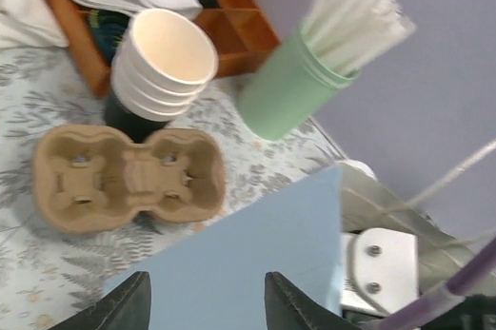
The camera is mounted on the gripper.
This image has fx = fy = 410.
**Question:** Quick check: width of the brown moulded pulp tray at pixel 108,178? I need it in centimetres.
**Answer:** 8.9cm

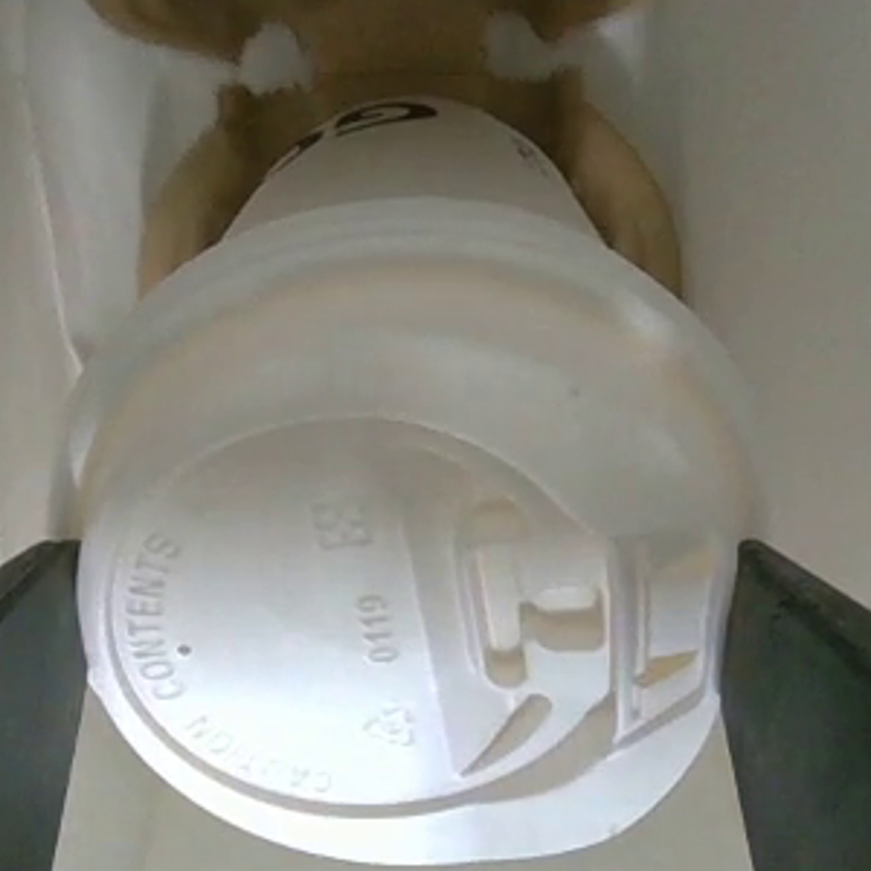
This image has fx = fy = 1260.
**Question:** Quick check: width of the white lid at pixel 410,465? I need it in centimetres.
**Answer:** 8.0cm

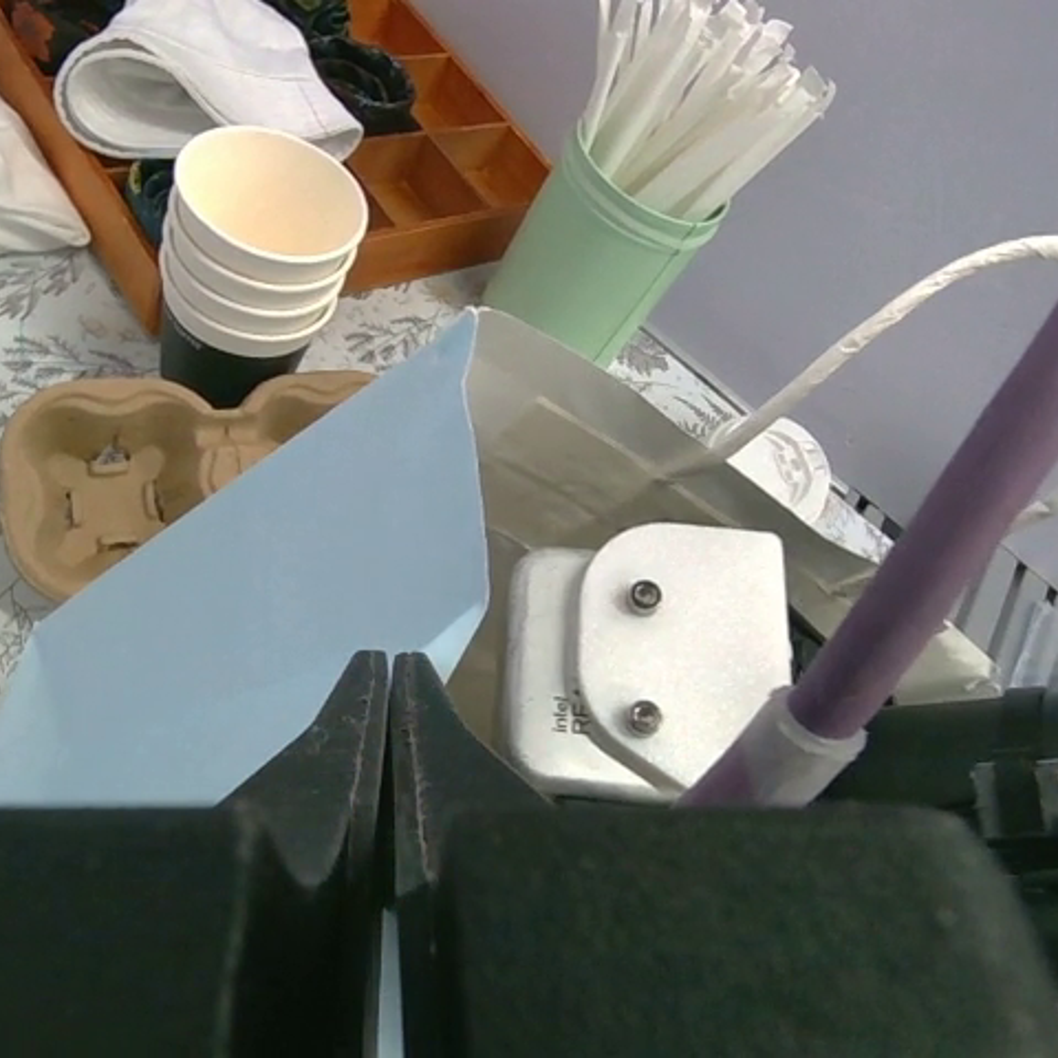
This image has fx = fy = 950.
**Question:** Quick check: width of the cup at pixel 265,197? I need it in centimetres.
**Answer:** 8.8cm

